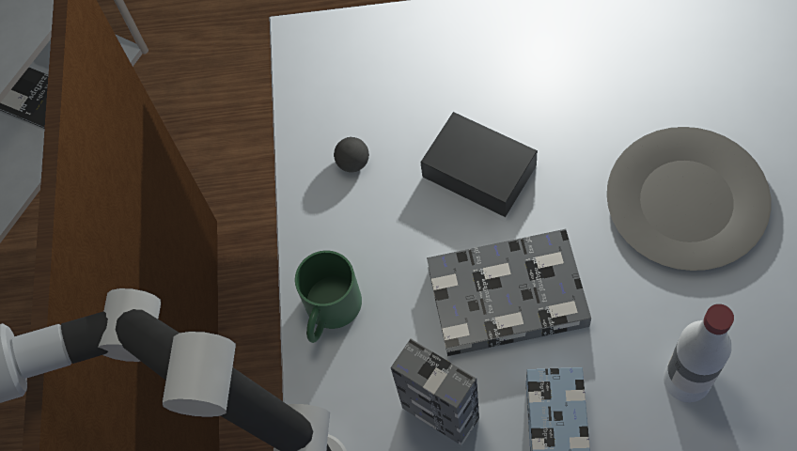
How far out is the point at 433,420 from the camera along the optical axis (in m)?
1.359

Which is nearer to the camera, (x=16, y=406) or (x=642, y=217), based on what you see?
(x=642, y=217)

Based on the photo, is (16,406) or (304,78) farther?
(16,406)

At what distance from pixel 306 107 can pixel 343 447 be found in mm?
526

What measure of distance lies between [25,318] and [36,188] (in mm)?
300

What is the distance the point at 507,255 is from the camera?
1458mm

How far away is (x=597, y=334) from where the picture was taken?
143.4cm

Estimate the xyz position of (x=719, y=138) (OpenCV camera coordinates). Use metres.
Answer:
(0.449, -0.122, 1.524)

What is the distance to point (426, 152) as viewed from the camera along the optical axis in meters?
1.572

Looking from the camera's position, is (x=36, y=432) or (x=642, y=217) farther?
(x=642, y=217)

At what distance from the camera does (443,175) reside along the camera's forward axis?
1.510 m

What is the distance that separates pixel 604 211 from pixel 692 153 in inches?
5.96

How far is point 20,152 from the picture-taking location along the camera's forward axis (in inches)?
96.31

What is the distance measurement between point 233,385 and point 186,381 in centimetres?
6.1

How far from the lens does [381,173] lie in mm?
1564

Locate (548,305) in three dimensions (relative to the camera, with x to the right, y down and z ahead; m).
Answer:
(0.196, 0.105, 1.423)

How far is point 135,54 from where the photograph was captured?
253.5 cm
